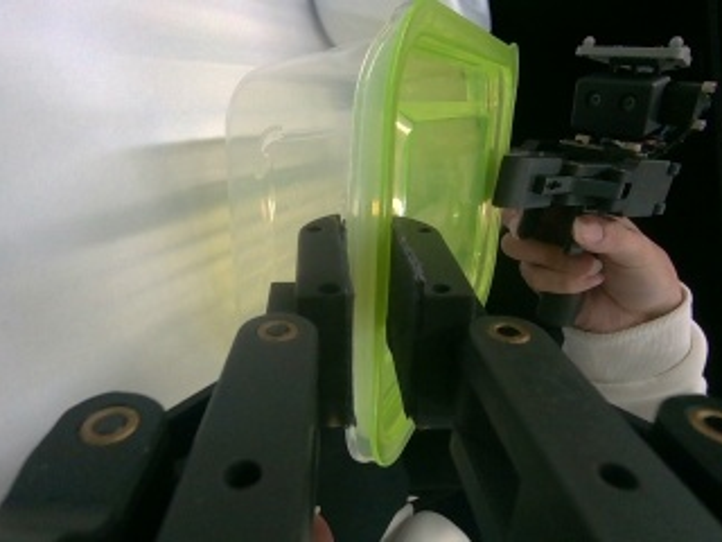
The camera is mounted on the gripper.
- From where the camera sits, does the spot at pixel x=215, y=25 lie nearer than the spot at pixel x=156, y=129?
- no
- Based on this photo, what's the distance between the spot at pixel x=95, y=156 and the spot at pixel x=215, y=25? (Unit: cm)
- 7.7 cm
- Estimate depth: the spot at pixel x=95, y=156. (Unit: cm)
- 11.7 cm
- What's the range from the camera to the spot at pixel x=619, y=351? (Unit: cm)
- 33.2 cm
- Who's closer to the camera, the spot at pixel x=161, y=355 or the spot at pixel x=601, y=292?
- the spot at pixel x=161, y=355
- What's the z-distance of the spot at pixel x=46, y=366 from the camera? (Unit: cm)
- 9.9 cm
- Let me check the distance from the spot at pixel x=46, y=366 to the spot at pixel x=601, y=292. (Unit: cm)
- 31.6 cm
